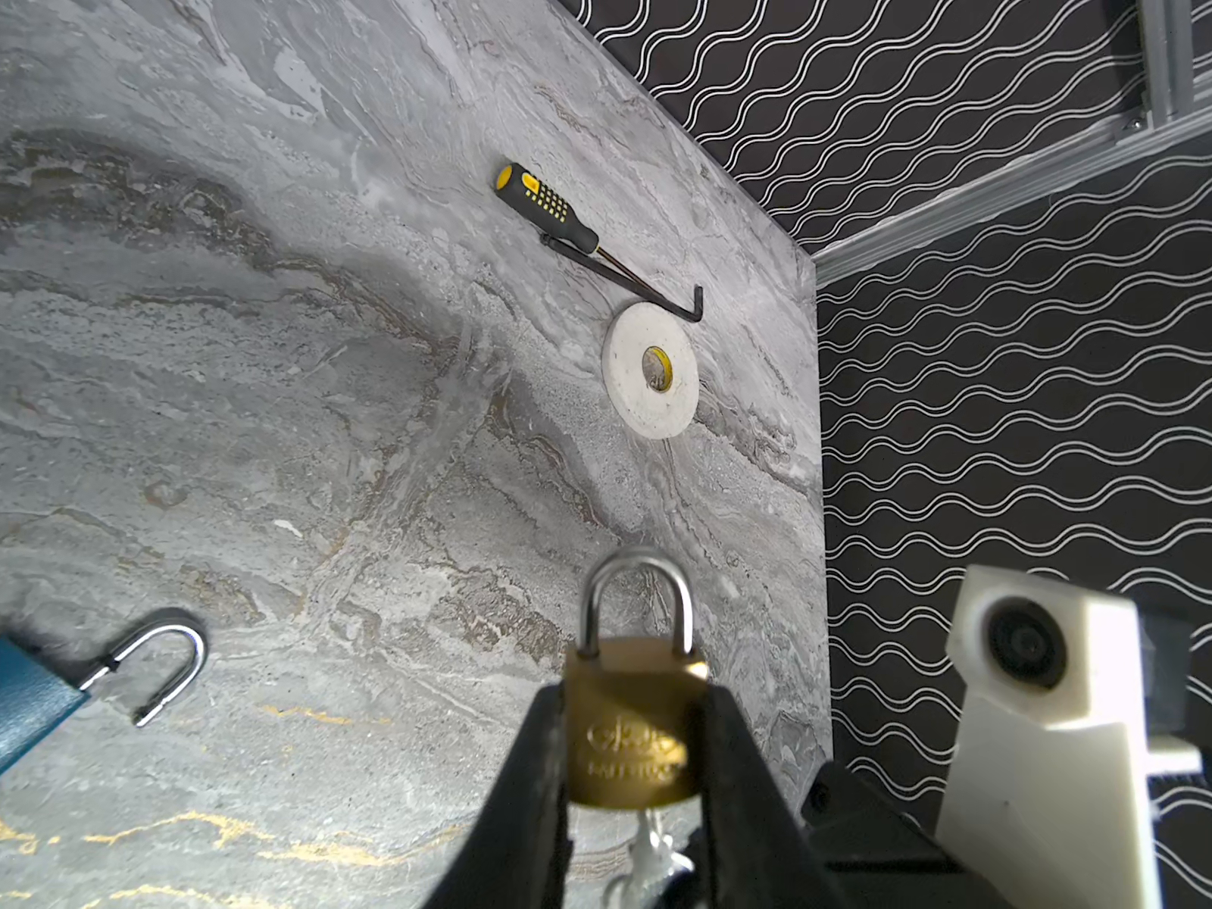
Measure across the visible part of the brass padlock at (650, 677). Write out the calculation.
Physical size ≈ 2.2 cm
Opposite edges: (563, 677), (707, 677)
Size in pixels = 707 - 563 = 144 px
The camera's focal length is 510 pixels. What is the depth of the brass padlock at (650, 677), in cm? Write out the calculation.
Distance = focal length × physical size / size in pixels = 510 × 2.2 / 144 = 7.8 cm
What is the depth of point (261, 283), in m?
0.274
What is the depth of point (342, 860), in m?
0.257
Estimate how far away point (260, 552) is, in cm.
25.4
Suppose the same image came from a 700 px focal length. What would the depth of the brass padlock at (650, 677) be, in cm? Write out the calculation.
Distance = focal length × physical size / size in pixels = 700 × 2.2 / 144 = 10.7 cm
